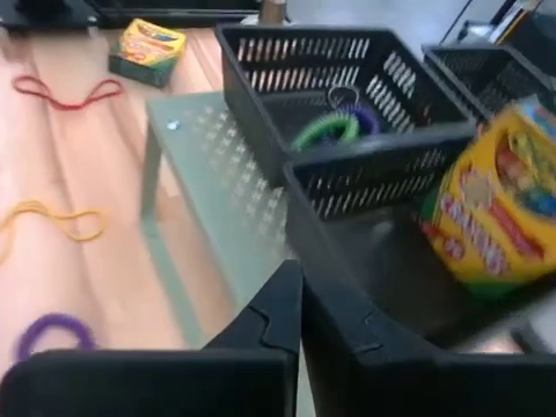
What is the distance between the camera and the crayon box at pixel (x=522, y=203)? (Unit: inches) A rough figure will do. 8
Estimate the distance between the camera and the spot at pixel (x=525, y=276). (Unit: inches) A rough figure will do. 8
The spot at pixel (x=236, y=378) further away than the spot at pixel (x=70, y=344)? Return a boolean. false
Does the spot at pixel (x=162, y=118) sit beyond the 5 inches mark from the camera? Return a boolean. true
The spot at pixel (x=129, y=141) and the spot at pixel (x=491, y=329): which of them is farther from the lens? spot at pixel (x=129, y=141)
Camera distance of the spot at pixel (x=1, y=31)? (Unit: inches) A rough figure will do. 18
Give me the direct distance from the spot at pixel (x=236, y=378) to the crayon box at pixel (x=522, y=203). (Unit: inches) A rough figure will do. 8
